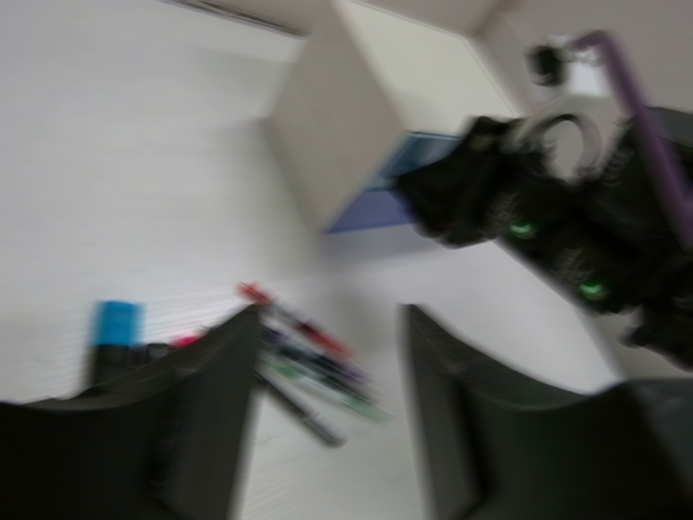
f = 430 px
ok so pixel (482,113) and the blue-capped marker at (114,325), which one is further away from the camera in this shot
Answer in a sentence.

Between pixel (482,113) and the blue-capped marker at (114,325), the more distant from the lens is pixel (482,113).

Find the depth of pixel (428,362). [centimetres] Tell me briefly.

The photo places pixel (428,362) at a depth of 10.0 centimeters.

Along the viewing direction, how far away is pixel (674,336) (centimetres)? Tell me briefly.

The z-distance from the camera to pixel (674,336) is 23.8 centimeters.

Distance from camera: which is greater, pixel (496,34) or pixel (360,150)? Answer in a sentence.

Depth comparison of pixel (496,34) and pixel (360,150): the farther is pixel (496,34).

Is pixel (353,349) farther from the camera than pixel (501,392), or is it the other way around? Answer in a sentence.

Given pixel (353,349) and pixel (501,392), the farther one from the lens is pixel (353,349).

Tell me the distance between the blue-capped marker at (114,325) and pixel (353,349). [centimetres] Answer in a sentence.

The real-world distance between the blue-capped marker at (114,325) and pixel (353,349) is approximately 20.2 centimeters.

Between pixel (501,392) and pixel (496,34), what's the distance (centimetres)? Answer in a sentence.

The actual distance between pixel (501,392) and pixel (496,34) is close to 89.8 centimeters.

